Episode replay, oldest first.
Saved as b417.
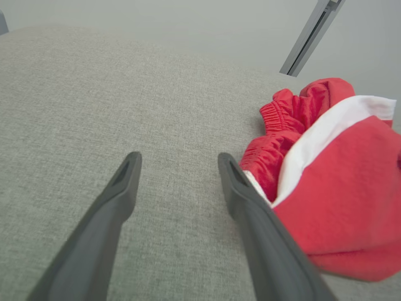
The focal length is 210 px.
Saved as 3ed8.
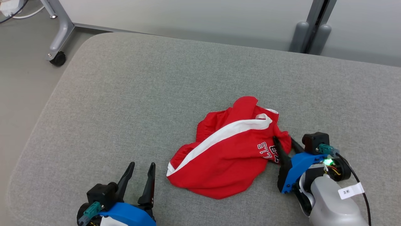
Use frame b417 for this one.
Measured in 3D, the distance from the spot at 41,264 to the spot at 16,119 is 12.4cm.
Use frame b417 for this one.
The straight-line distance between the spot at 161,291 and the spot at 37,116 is 16.8cm.
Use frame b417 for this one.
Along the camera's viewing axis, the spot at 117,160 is 15.4cm out.
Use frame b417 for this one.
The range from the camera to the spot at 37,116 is 16.5cm.
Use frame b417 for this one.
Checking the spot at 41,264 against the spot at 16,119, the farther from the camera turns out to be the spot at 16,119.
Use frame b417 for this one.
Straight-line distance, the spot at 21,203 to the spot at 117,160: 6.4cm.
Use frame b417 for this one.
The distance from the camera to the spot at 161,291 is 11.3cm.
